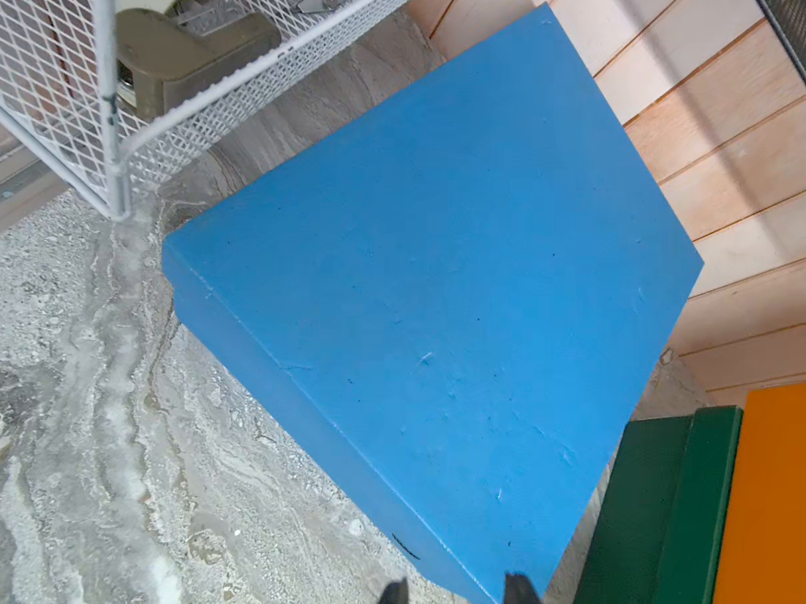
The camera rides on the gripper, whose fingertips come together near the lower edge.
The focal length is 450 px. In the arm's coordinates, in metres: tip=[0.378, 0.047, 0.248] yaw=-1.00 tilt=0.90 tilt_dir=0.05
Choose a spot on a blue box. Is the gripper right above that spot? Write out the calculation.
Blue box: at (440, 286)
Going straight down, the gripper lands at: (263, 517)
Gap right in the picture ~ 0.058 m
Gap up in the picture ~ 0.117 m
Picture right, in the arm's axes = (cos(yaw), sin(yaw)) = (cos(-1.00), sin(-1.00)) = (0.540, -0.841)
Picture up, in the arm's axes = (-sin(yaw), cos(yaw)) = (0.841, 0.540)
Move = gap right * picture right + gap up * picture up = 0.058 * (0.540, -0.841) + 0.117 * (0.841, 0.540) = (0.130, 0.014) m
Target = tip + move = (0.378, 0.047) + (0.130, 0.014) = (0.508, 0.061) m
Distance to move = sqrt(0.130**2 + 0.014**2) = 0.131 m
Lined up (within 0.02 m)? 0.131 >= 0.02, so no
